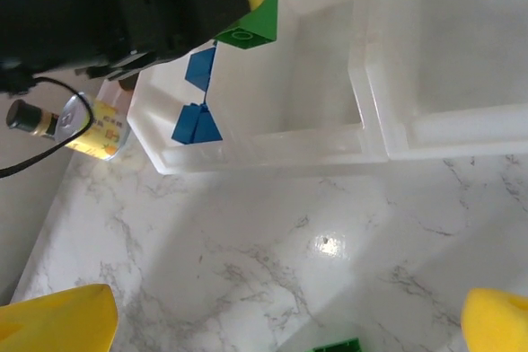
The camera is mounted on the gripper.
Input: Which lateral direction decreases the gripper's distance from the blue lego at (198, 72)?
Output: Left
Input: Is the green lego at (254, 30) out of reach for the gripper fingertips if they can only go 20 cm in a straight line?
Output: No
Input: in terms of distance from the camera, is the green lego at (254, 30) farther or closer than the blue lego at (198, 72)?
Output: Closer
